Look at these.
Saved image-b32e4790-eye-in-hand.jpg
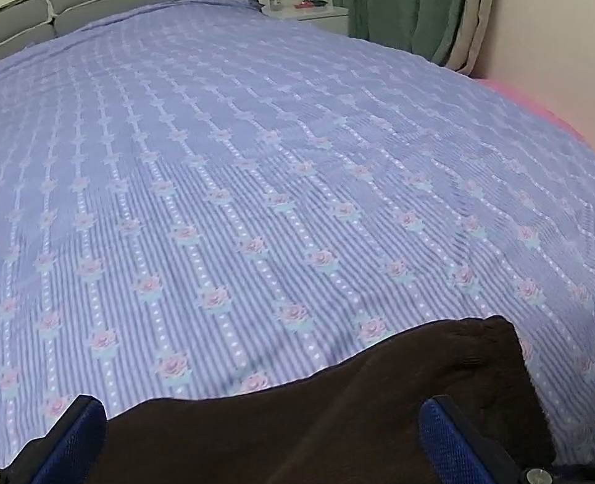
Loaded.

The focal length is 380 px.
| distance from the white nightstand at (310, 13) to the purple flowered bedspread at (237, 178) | 187.0cm |
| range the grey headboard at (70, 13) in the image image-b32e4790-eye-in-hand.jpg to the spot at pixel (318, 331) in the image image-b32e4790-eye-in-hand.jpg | 177.6cm |
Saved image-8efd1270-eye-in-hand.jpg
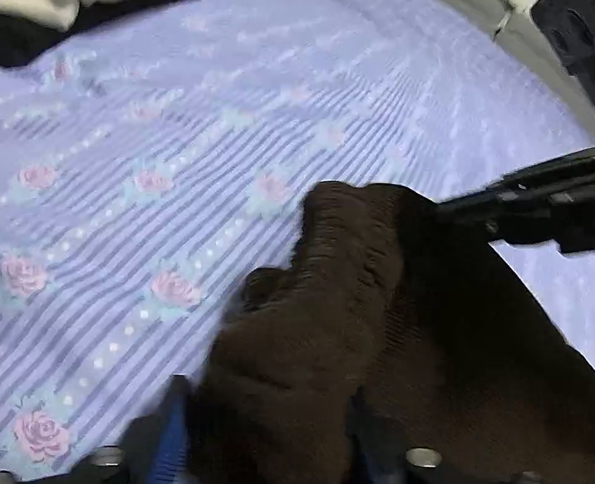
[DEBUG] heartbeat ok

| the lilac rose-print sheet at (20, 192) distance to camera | 14.9cm |
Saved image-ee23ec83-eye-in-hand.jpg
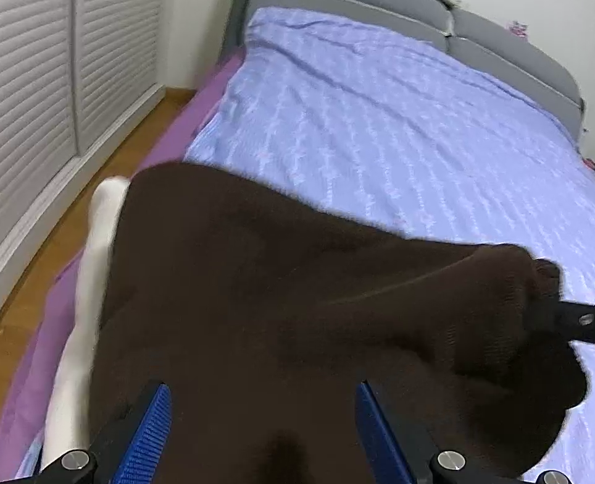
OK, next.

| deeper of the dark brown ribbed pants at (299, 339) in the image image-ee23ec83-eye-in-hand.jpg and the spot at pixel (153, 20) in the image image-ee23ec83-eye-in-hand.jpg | the spot at pixel (153, 20) in the image image-ee23ec83-eye-in-hand.jpg |
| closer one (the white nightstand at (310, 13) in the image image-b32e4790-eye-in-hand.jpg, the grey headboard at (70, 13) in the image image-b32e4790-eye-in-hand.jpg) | the grey headboard |
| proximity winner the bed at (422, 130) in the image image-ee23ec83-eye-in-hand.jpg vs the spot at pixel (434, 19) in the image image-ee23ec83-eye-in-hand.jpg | the bed at (422, 130) in the image image-ee23ec83-eye-in-hand.jpg |
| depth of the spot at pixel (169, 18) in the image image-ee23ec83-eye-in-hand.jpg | 167.2cm |
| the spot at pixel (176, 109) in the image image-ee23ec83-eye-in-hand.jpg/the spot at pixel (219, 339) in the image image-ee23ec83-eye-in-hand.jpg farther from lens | the spot at pixel (176, 109) in the image image-ee23ec83-eye-in-hand.jpg |
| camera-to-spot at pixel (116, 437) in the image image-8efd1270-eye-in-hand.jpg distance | 10.6cm |
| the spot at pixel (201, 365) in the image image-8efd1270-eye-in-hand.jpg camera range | 13.6cm |
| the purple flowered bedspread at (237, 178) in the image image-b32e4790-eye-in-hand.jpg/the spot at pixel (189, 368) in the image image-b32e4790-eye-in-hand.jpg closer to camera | the spot at pixel (189, 368) in the image image-b32e4790-eye-in-hand.jpg |
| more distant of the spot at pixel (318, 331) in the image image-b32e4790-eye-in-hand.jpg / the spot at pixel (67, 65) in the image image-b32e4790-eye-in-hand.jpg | the spot at pixel (67, 65) in the image image-b32e4790-eye-in-hand.jpg |
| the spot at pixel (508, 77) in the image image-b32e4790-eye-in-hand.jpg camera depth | 132.8cm |
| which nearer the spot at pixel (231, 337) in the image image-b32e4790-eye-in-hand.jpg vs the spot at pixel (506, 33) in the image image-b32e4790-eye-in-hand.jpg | the spot at pixel (231, 337) in the image image-b32e4790-eye-in-hand.jpg |
